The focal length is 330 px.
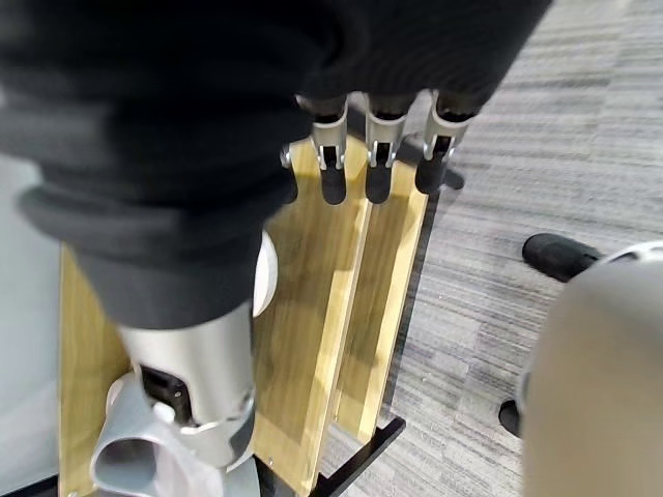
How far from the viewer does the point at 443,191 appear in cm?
63.8

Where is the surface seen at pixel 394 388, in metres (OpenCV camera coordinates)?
(0.172, 0.271, 0.718)

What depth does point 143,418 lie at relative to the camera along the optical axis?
1.172 ft

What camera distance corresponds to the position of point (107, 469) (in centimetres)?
35.6

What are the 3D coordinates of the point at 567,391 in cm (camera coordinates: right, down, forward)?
(10.5, 5.3, 13.6)

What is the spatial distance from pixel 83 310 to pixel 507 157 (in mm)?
673

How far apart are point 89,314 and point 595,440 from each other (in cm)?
44.9

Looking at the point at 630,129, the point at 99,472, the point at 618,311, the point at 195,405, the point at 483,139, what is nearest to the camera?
the point at 195,405

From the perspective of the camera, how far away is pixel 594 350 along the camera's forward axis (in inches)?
5.27

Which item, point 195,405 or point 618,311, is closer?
point 195,405

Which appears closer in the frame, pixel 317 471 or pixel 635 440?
pixel 635 440

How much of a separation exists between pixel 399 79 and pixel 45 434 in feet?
1.776

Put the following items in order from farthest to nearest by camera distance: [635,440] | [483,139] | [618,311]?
[483,139], [618,311], [635,440]

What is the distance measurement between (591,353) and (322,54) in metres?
0.155

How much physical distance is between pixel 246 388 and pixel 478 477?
2.419ft

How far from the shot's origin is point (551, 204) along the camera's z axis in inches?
20.97

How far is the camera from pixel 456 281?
0.629 metres

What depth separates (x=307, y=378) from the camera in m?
0.483

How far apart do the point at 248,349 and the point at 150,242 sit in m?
0.030

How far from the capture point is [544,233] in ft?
1.766

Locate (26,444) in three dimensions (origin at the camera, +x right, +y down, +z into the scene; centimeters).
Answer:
(-34.7, 21.4, 38.6)

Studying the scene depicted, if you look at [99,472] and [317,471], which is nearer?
[99,472]

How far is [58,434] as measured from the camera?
38.2 centimetres
